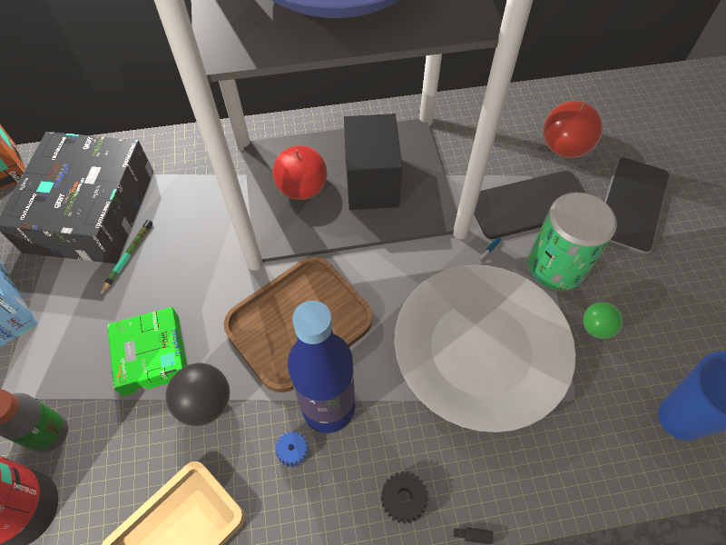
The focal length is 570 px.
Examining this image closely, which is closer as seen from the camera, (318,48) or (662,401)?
(318,48)

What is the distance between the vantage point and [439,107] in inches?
34.57

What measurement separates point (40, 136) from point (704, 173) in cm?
115.8

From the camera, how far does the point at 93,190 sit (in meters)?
0.718

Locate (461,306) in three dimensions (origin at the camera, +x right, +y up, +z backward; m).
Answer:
(0.121, -0.042, -0.702)

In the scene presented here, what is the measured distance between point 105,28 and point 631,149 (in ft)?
2.794

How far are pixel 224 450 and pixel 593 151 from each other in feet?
2.118

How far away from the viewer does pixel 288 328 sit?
69.0 centimetres

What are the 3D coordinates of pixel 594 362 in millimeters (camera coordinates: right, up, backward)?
(271, -106, -670)

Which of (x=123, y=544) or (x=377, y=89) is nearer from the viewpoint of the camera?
(x=123, y=544)

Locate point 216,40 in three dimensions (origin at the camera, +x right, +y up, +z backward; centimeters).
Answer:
(-12.8, 20.2, -50.0)

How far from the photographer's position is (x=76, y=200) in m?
0.711

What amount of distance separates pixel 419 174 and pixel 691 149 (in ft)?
1.323

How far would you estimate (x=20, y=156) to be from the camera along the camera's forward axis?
0.829m

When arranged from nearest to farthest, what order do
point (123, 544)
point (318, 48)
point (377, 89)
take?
point (318, 48) < point (123, 544) < point (377, 89)

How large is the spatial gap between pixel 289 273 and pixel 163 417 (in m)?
0.222

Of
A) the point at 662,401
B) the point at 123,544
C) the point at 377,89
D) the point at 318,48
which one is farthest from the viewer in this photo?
the point at 377,89

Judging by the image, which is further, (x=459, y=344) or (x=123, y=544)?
(x=459, y=344)

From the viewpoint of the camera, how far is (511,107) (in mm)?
877

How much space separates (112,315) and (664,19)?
44.77 inches

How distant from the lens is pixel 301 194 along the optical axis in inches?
29.33

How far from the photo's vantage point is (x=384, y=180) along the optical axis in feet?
2.366

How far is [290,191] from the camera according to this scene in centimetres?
74.0
